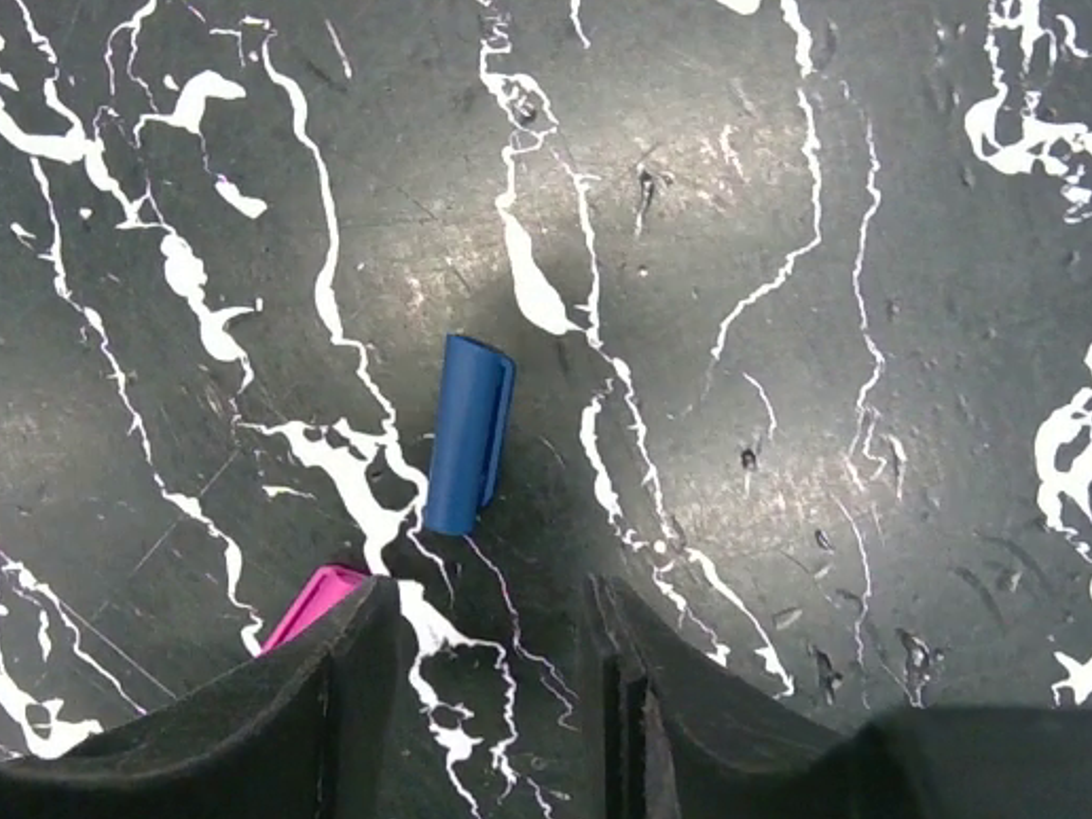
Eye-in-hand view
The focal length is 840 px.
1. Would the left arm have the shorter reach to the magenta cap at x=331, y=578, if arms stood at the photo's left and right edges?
yes
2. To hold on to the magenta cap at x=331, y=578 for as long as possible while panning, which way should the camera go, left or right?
left
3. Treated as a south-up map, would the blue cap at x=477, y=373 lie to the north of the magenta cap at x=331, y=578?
no
